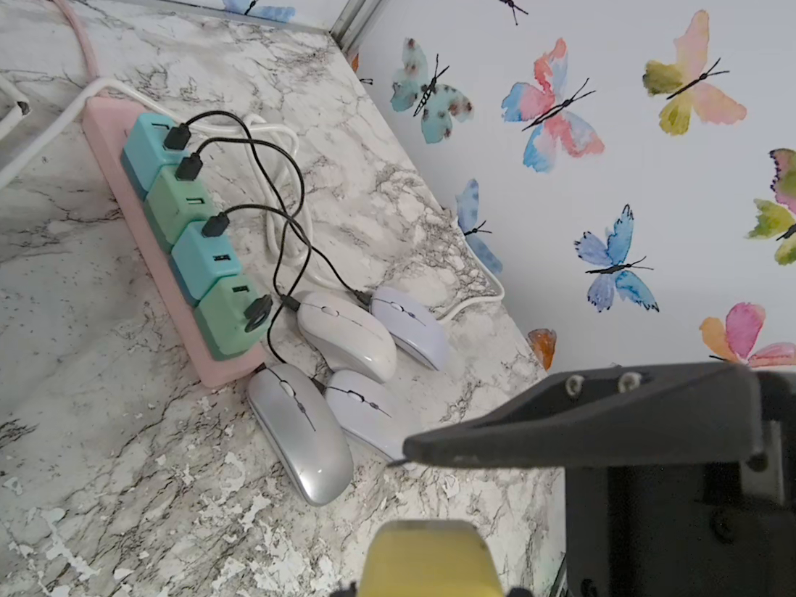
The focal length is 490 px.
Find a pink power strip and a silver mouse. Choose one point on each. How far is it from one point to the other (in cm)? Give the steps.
Pink power strip: pixel (112, 114), depth ≈ 37.8 cm
Silver mouse: pixel (291, 408), depth ≈ 37.9 cm
Gap across the image ≈ 25.4 cm
Depth gap = 37.9 - 37.8 = 0.1 cm
Total distance = sqrt(gap across the image^2 + depth gap^2) = sqrt(25.4^2 + 0.1^2) = 25.4 cm
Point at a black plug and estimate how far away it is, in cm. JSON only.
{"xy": [175, 141], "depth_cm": 33.8}
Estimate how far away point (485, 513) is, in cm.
50.9
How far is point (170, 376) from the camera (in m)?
0.350
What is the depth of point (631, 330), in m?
0.706
